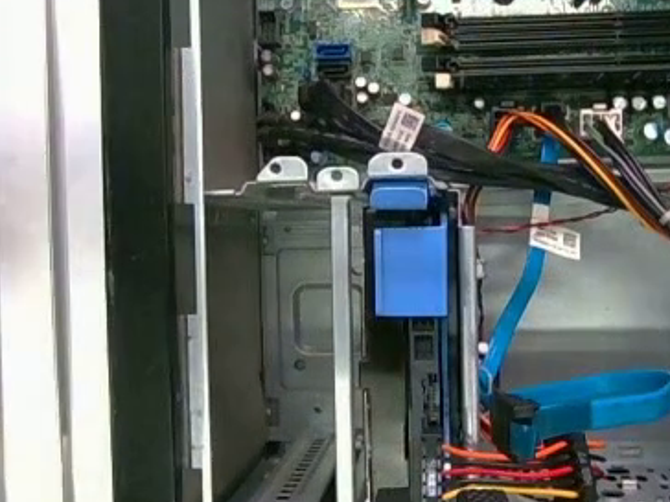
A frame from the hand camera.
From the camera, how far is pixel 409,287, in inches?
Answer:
8 inches
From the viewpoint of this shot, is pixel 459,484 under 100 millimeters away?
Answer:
No
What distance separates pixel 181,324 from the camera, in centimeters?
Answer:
21 centimeters
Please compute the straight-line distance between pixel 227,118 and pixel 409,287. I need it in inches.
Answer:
5 inches
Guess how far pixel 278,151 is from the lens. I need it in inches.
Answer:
14 inches
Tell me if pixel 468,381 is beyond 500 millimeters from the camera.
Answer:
No
